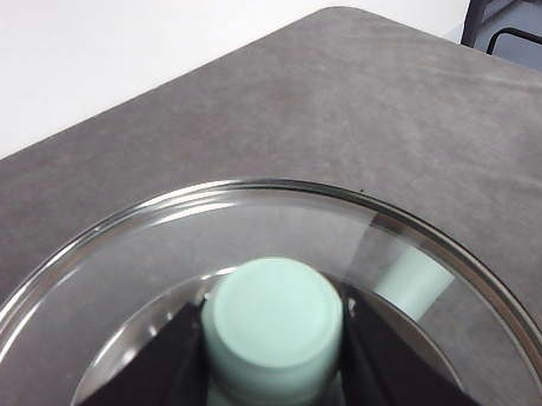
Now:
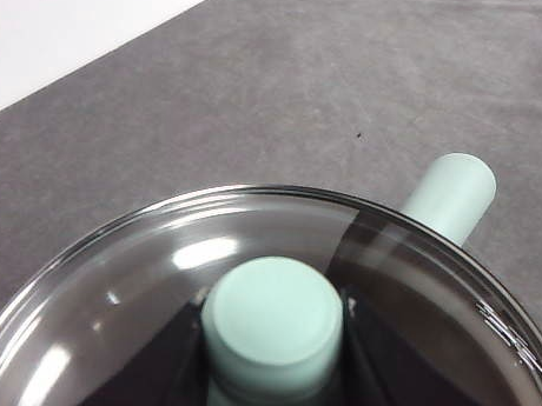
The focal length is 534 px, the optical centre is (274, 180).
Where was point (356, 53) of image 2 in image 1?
[367, 114]
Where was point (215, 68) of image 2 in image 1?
[241, 115]
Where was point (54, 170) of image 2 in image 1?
[97, 194]
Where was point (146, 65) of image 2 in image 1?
[181, 105]
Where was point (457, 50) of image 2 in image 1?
[457, 120]
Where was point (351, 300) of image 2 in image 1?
on the gripper
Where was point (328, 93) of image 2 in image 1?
[338, 149]
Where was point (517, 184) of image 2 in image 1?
[493, 250]
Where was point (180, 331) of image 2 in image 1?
on the gripper
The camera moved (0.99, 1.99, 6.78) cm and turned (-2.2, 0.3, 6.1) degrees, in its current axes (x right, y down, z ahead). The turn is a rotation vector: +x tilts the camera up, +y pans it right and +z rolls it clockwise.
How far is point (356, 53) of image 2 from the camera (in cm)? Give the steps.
Match in image 1: (367, 114)
Lens distortion: small
With the camera's turn undone = (367, 114) rotated by (2.2, -0.3, -6.1) degrees = (356, 84)
Parallax in y = 84 - 53 = 31 px
Pixels from centre = 84 - 180 = -96 px
Depth = (focal length * move down - pixels from centre * move ahead) / parallax = (534 * 1.99 - (-96) * 6.78) / 31 = (1062.66 - (-650.88)) / 31 = 1713.54 / 31 = 55.3 cm
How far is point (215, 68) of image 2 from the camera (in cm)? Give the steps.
Match in image 1: (241, 115)
Lens distortion: small
With the camera's turn undone = (241, 115) rotated by (2.2, -0.3, -6.1) degrees = (230, 98)
Parallax in y = 98 - 68 = 30 px
Pixels from centre = 98 - 180 = -82 px
Depth = (focal length * move down - pixels from centre * move ahead) / parallax = (534 * 1.99 - (-82) * 6.78) / 30 = (1062.66 - (-555.96)) / 30 = 1618.62 / 30 = 54.0 cm
